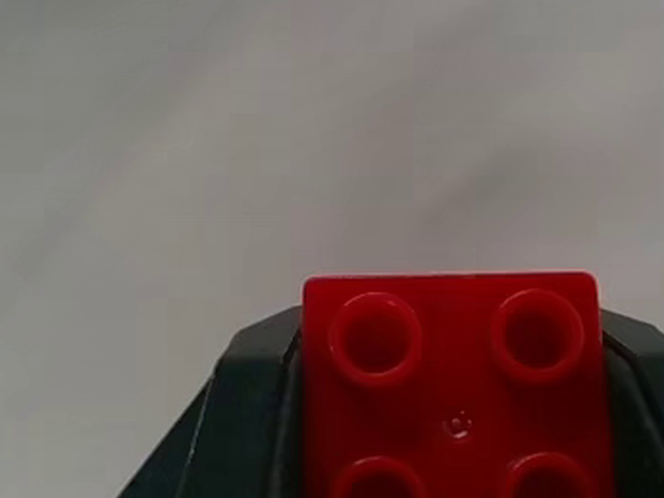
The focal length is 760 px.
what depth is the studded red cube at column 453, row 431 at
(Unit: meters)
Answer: 0.076 m.
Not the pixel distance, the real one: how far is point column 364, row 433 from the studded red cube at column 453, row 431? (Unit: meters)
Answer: 0.009 m.
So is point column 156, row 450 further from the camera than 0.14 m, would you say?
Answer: No.
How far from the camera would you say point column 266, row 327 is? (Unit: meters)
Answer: 0.085 m.
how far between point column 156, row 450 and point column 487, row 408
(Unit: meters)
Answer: 0.032 m.
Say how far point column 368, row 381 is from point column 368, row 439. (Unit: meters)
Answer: 0.006 m.
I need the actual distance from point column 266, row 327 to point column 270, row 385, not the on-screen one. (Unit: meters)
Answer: 0.013 m.
